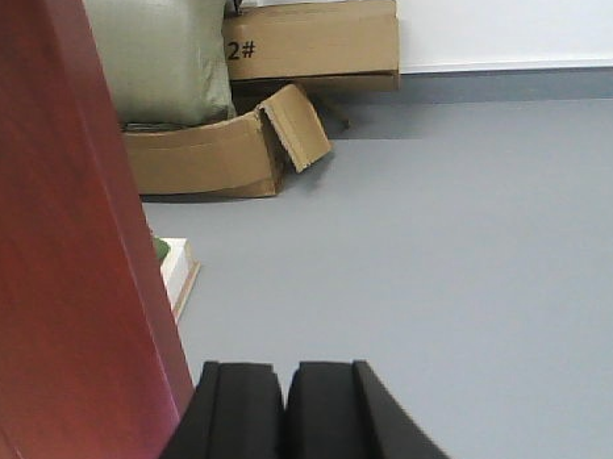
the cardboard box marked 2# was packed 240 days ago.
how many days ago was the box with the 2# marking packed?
it was packed 240 days ago.

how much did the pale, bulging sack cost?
can't tell from the photo

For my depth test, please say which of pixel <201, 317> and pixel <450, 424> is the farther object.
pixel <201, 317>

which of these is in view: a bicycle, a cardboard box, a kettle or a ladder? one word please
box

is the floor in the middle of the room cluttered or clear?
mostly clear

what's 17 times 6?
it's 102

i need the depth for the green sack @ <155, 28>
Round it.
162 centimeters

